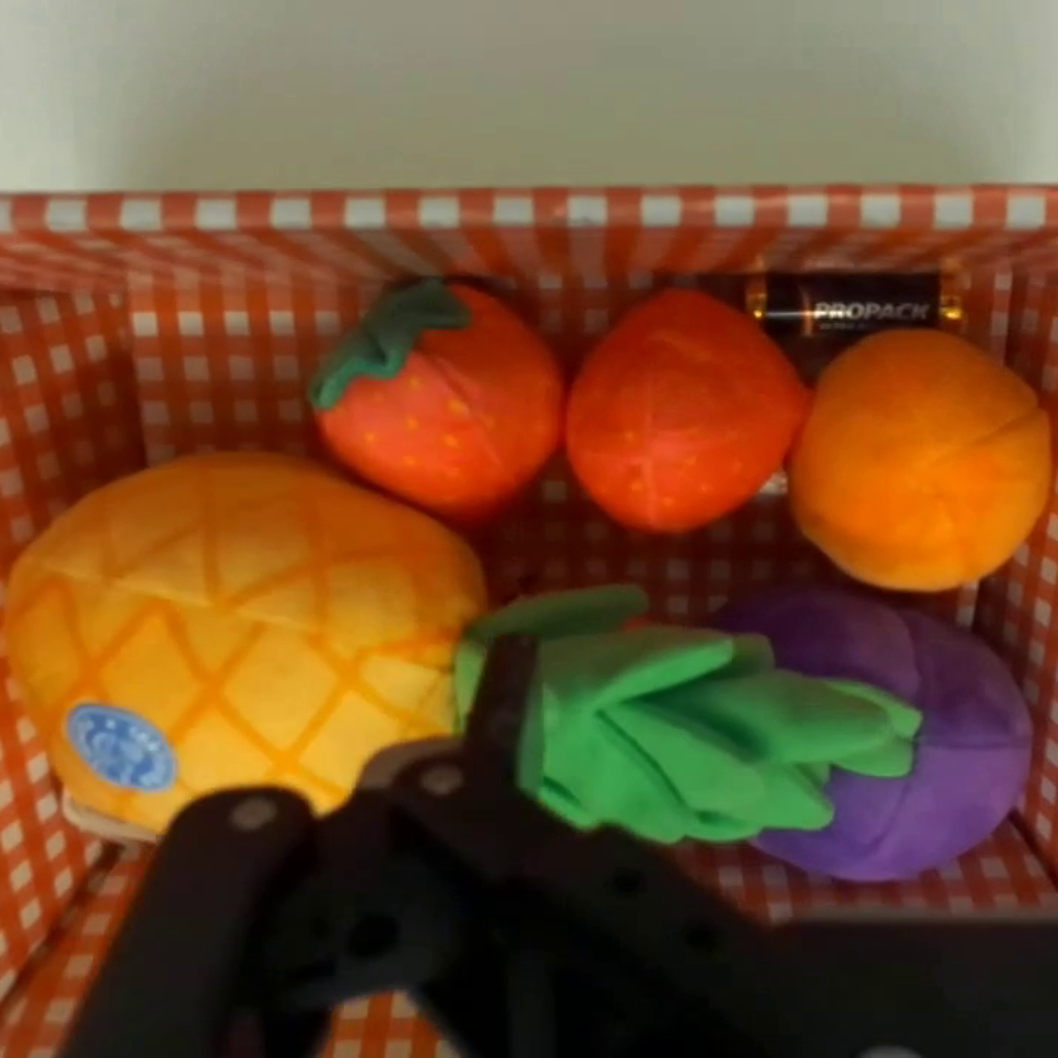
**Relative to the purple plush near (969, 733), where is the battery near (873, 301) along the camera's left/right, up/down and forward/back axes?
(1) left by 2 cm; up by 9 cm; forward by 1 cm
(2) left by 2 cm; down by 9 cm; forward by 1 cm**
1

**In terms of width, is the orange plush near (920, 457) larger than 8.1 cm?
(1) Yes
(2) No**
2

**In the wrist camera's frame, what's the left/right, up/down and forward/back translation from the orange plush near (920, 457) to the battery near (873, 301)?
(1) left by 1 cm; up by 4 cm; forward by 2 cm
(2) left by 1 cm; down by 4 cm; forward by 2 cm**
1

